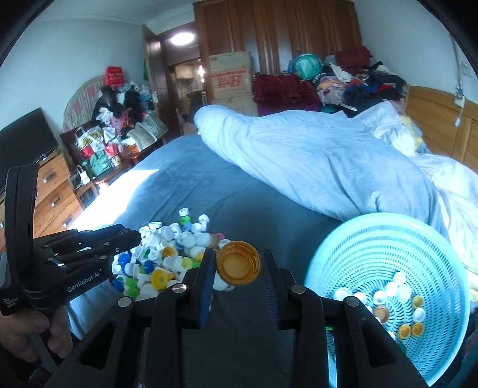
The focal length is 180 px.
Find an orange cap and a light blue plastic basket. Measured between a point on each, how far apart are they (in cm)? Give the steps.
Orange cap: pixel (239, 265), depth ≈ 11.4 cm
Light blue plastic basket: pixel (389, 238), depth ≈ 28.5 cm
Gap in the image plane ≈ 32.6 cm
Depth gap = 28.5 - 11.4 = 17.1 cm
Total distance = sqrt(gap in the image plane^2 + depth gap^2) = sqrt(32.6^2 + 17.1^2) = 36.8 cm
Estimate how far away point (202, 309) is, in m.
0.069
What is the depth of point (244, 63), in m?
1.370
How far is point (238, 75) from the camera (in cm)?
140.9
